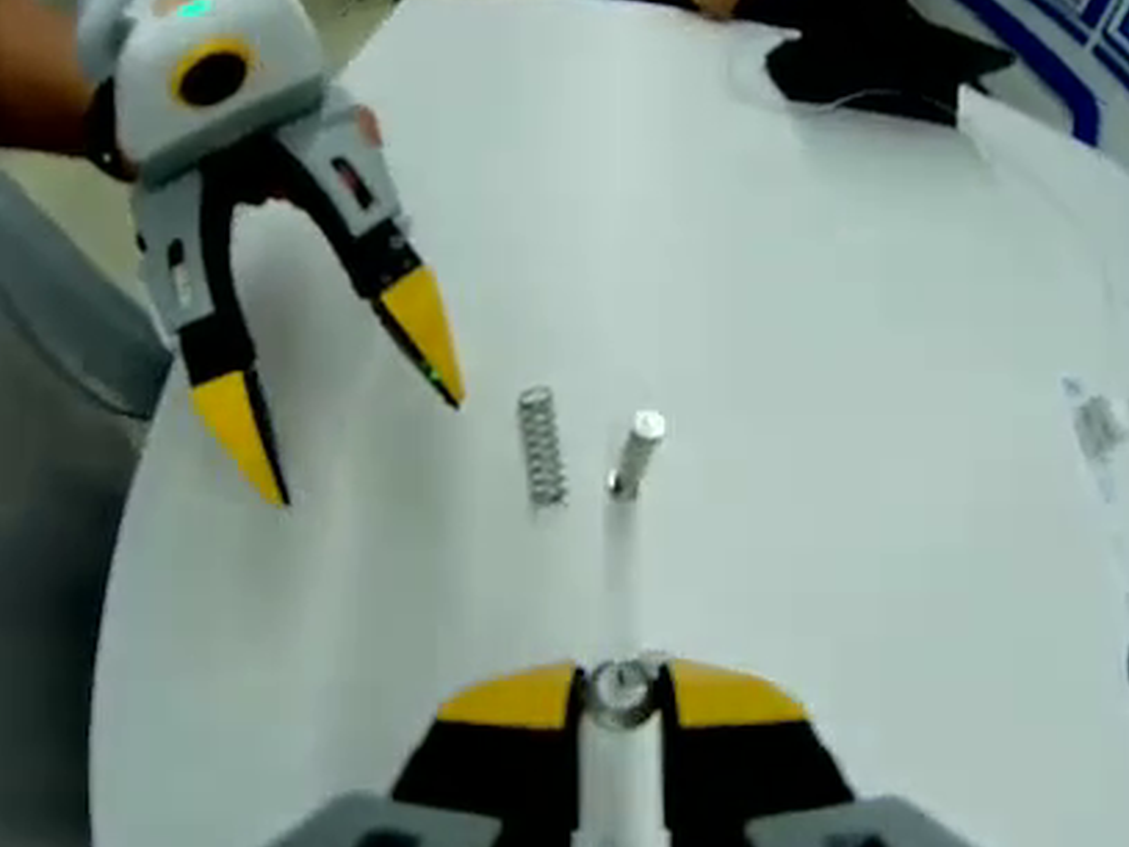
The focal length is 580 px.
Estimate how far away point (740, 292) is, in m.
0.333
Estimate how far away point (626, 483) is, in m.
0.246
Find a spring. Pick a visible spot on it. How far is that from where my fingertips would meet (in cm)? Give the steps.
Where the fingertips would meet: pixel (642, 655), depth ≈ 12.5 cm
Spring: pixel (538, 424), depth ≈ 26.2 cm
Forward = object depth - fingertip depth = 26.2 - 12.5 = 13.7 cm
Right of the fingertips ≈ -4.3 cm
Down from the fingertips ≈ -4.6 cm
Straight-line distance = sqrt(forward^2 + right^2 + down^2) = sqrt(13.7^2 + (-4.3)^2 + (-4.6)^2) = 15.1 cm
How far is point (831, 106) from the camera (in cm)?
48.3
